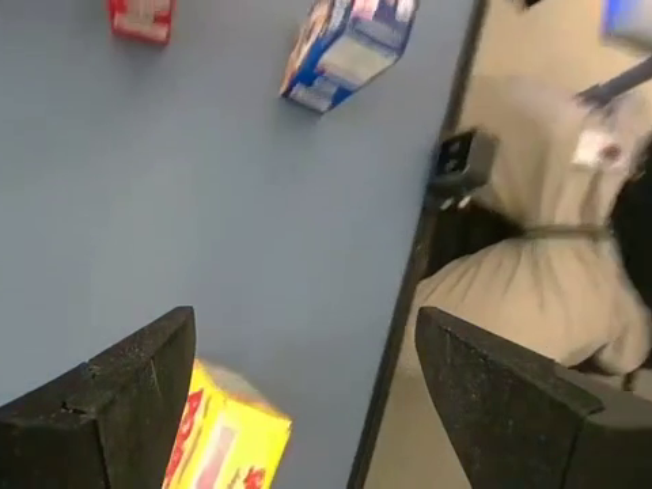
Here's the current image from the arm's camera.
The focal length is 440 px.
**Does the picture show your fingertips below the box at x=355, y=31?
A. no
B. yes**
B

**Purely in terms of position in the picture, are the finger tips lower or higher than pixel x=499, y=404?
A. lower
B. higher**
B

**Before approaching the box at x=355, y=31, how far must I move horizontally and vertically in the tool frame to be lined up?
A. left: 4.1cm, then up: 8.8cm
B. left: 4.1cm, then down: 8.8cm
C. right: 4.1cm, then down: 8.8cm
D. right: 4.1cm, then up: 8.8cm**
D

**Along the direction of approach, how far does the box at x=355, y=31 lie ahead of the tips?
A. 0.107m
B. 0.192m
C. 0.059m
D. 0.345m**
B

